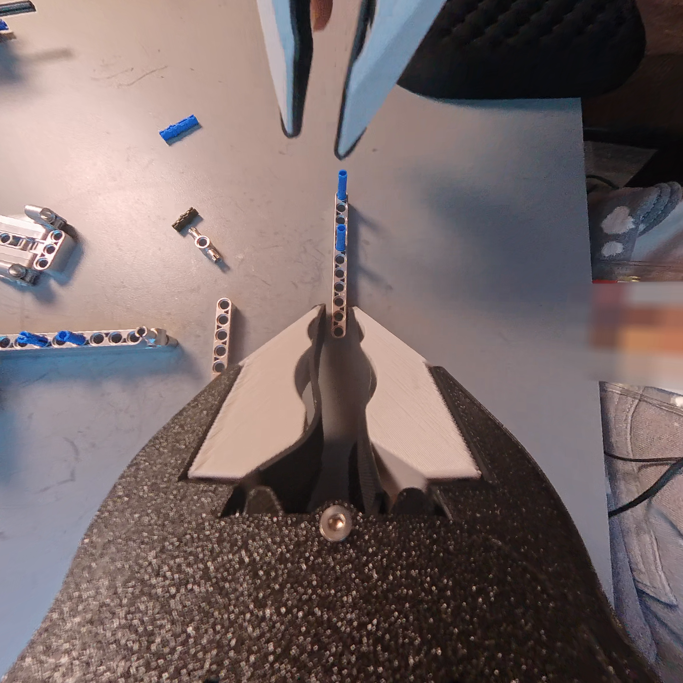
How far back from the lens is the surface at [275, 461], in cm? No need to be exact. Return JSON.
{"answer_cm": 7}
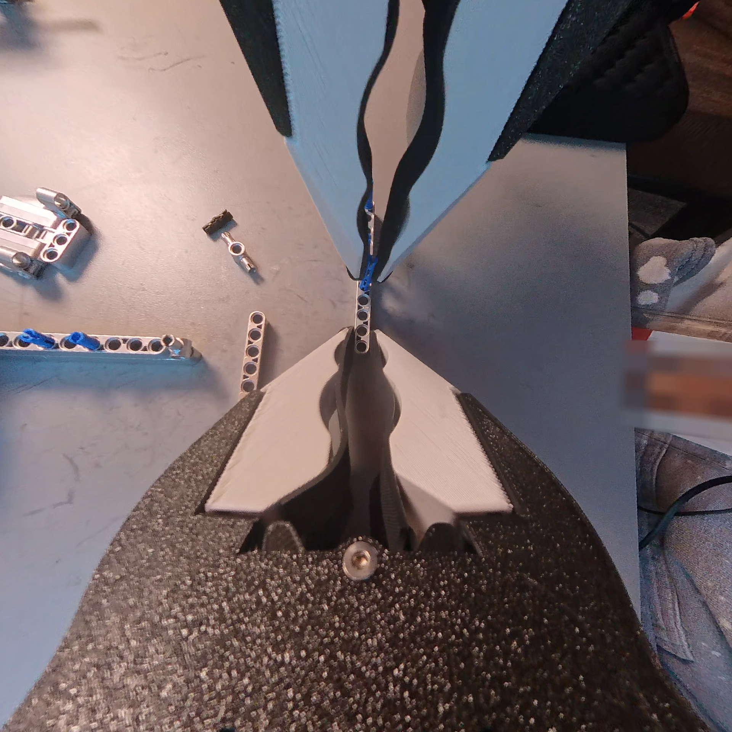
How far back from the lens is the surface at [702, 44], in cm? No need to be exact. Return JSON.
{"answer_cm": 143}
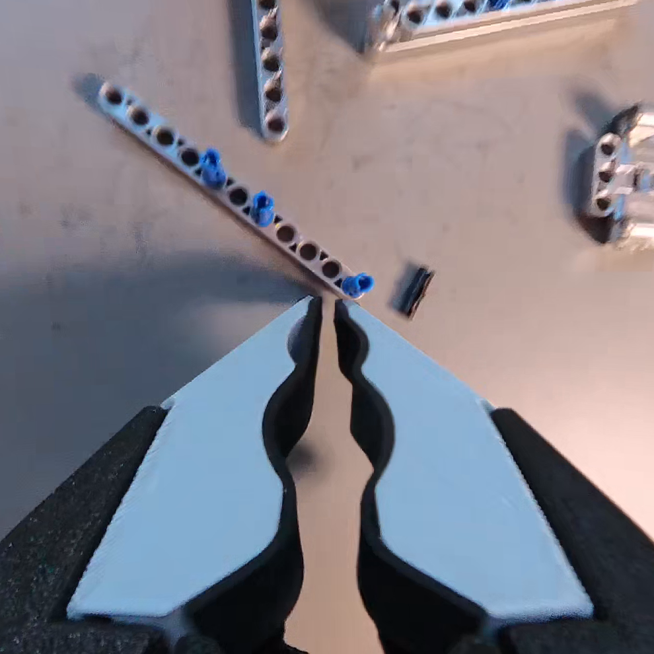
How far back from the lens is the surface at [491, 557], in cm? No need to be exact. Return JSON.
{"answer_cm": 7}
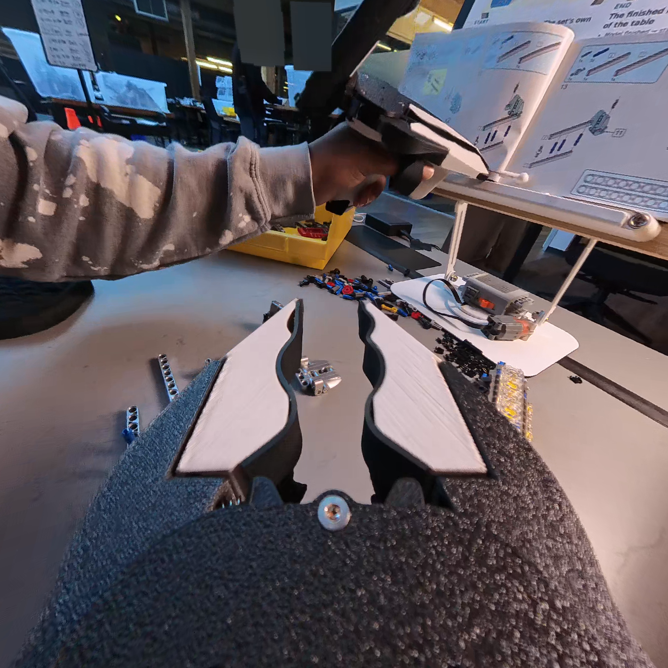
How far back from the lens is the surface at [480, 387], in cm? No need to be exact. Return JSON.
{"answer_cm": 27}
